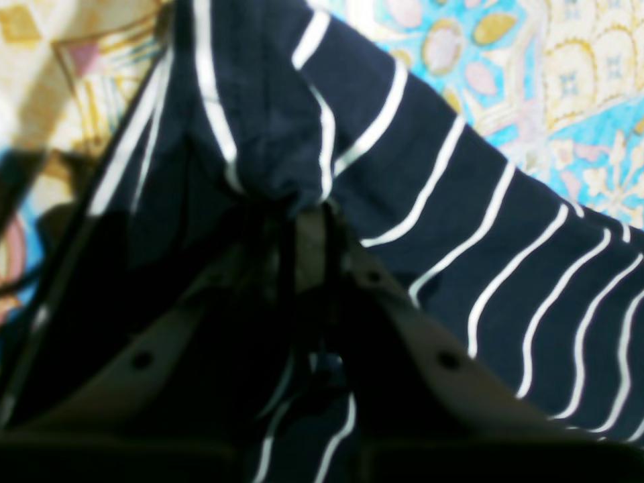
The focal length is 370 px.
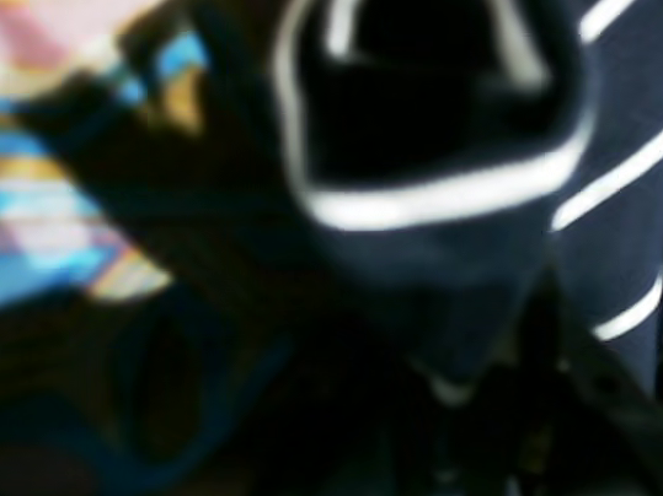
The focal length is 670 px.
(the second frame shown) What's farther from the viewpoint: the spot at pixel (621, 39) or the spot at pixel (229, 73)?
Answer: the spot at pixel (621, 39)
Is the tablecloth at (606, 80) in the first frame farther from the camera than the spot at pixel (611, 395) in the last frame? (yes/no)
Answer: yes
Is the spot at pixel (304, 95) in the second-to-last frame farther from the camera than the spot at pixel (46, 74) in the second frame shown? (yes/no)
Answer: yes
